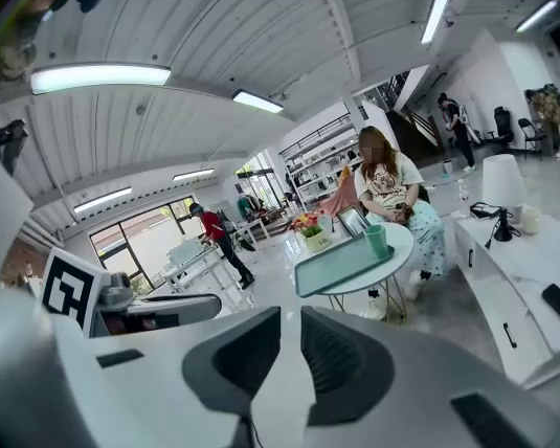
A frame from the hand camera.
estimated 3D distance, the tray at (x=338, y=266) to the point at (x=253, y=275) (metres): 2.3
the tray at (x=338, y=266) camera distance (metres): 0.5
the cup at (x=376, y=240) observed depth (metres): 0.4
